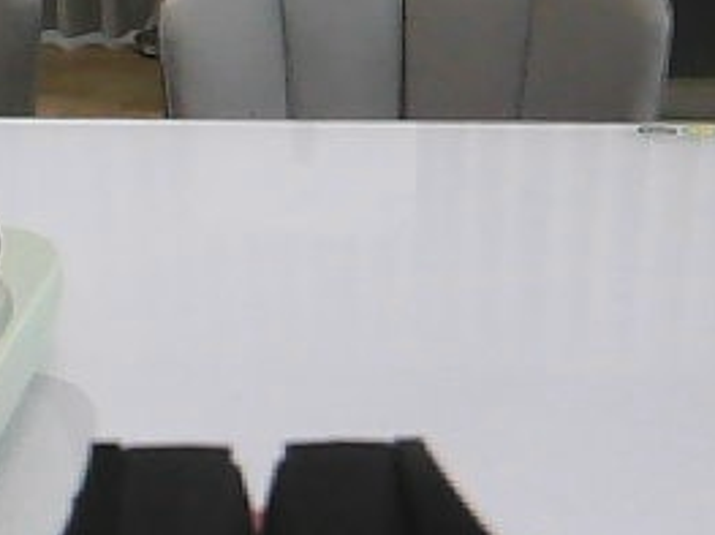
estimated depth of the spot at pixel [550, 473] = 524 mm.
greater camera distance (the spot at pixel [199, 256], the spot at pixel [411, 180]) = The spot at pixel [411, 180].
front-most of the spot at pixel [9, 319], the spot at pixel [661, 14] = The spot at pixel [9, 319].
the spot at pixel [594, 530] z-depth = 491 mm.
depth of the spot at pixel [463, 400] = 575 mm.
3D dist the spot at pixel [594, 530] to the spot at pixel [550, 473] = 37 mm.
